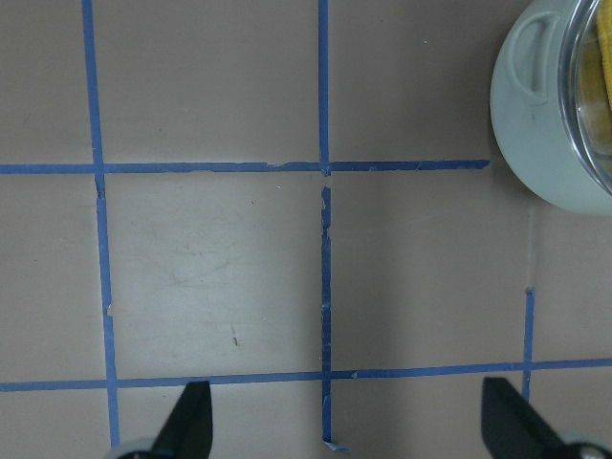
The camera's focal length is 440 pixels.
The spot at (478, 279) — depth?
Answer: It's about 50.7 cm away.
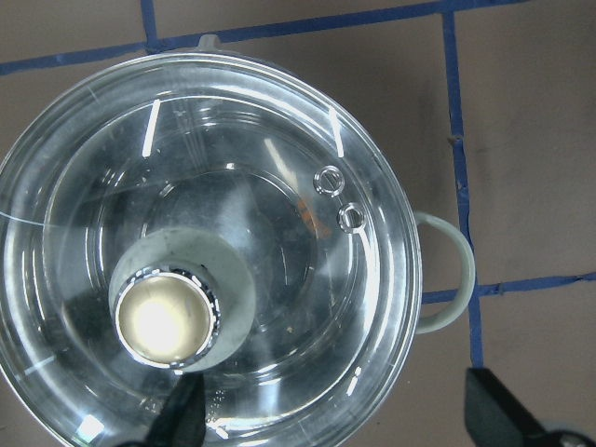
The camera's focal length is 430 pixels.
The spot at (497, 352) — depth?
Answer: It's about 37.5 cm away.
